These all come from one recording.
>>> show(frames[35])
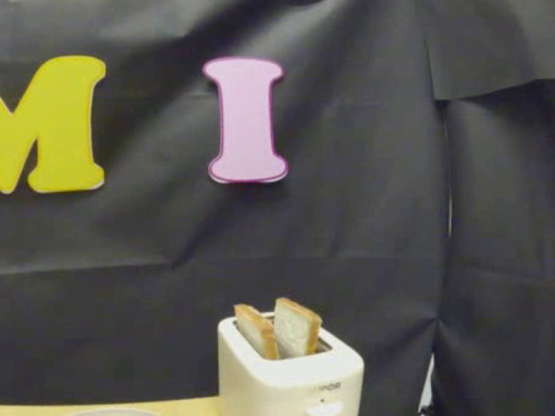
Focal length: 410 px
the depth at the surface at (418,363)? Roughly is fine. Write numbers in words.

Ninety centimetres.

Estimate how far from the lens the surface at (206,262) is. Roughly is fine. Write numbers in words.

Seventy-seven centimetres.

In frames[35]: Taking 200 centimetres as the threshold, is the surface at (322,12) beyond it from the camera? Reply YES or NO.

NO.

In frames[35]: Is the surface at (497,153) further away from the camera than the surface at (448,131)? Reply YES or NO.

NO.

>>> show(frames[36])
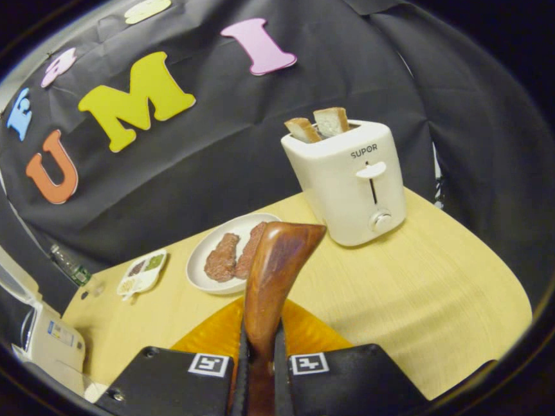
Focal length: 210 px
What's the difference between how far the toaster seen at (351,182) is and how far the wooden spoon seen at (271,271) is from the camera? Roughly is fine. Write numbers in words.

Thirteen centimetres.

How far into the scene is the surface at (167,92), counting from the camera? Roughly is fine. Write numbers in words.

Fifty centimetres.

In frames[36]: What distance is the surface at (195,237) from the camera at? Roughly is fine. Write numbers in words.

Forty-nine centimetres.

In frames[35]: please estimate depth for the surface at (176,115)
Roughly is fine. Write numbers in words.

Seventy-six centimetres.

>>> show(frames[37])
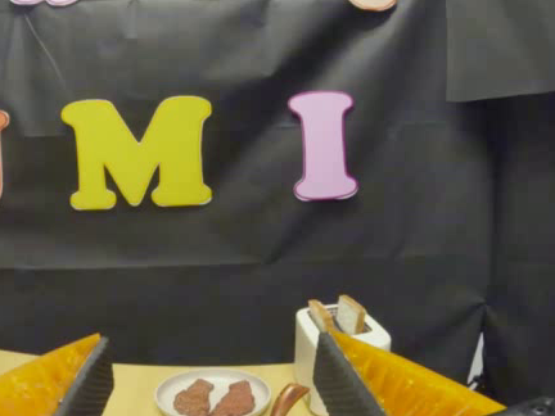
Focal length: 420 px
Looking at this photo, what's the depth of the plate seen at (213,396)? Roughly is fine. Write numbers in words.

Sixty-six centimetres.

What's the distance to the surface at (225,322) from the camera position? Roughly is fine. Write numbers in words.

One hundred one centimetres.

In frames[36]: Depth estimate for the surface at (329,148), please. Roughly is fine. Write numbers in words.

Twenty-one centimetres.

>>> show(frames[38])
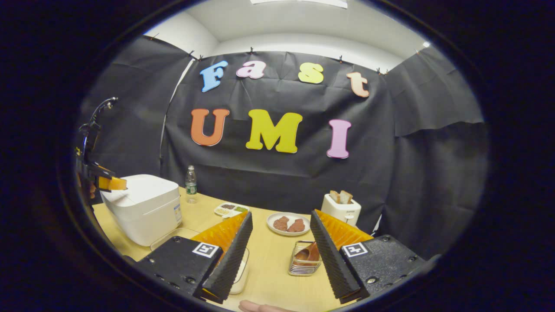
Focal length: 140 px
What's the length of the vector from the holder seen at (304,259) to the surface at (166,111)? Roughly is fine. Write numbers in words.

One hundred twenty-five centimetres.

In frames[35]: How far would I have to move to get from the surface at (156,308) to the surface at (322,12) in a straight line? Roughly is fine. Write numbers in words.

Eighty-six centimetres.

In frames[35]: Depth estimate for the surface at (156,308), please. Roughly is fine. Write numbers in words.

Seventy-three centimetres.

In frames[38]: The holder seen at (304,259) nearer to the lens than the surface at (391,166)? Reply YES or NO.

YES.

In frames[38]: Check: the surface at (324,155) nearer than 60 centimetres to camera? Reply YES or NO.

NO.

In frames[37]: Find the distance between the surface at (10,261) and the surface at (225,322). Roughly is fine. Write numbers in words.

Fifty-eight centimetres.

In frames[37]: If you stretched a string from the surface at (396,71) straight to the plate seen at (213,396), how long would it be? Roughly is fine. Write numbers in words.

Ninety-nine centimetres.

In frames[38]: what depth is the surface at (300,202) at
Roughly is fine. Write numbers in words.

Ninety-one centimetres.

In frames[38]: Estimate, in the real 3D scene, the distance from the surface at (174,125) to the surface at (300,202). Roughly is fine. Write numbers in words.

One hundred ten centimetres.

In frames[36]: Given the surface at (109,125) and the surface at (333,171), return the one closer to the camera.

The surface at (333,171).

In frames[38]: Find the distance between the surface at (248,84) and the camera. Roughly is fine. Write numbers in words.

Ninety centimetres.

